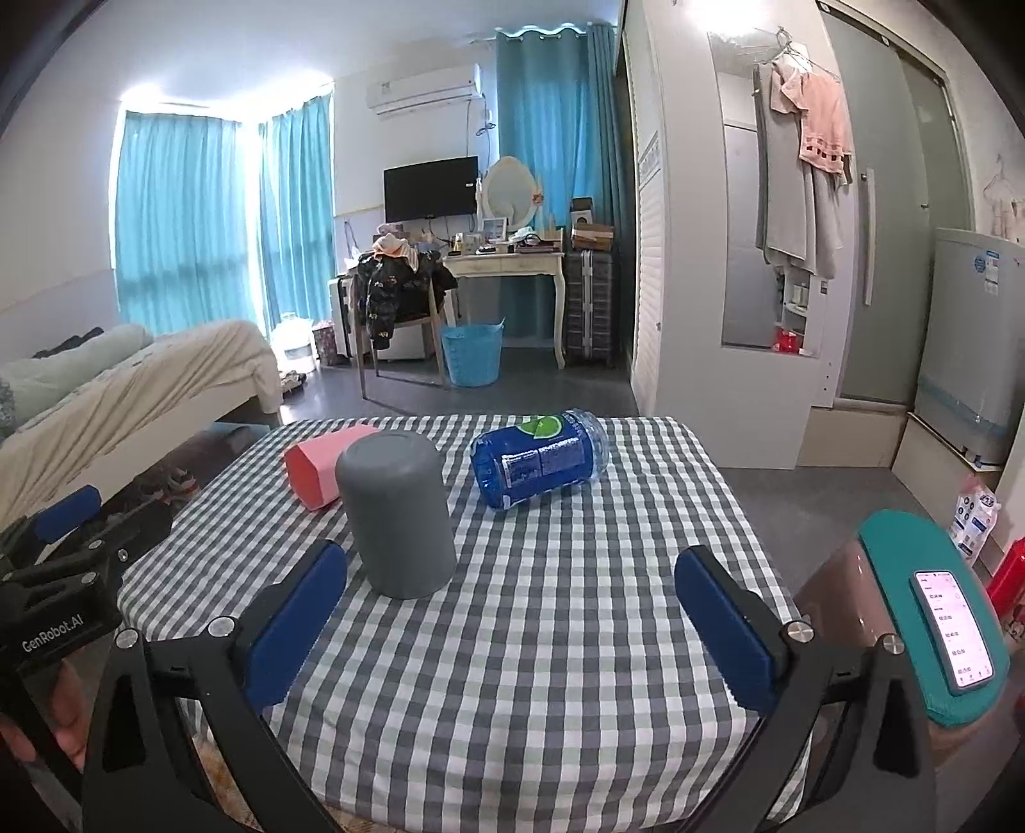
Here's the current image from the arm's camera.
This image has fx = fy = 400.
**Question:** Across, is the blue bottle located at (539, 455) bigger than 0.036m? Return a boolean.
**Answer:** true

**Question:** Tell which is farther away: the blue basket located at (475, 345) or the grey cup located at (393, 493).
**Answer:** the blue basket

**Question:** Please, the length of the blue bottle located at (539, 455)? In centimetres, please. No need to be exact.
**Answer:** 12cm

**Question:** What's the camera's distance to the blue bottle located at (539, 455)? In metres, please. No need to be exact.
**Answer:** 0.32m

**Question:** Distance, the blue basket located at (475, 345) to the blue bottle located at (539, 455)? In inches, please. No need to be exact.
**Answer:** 71in

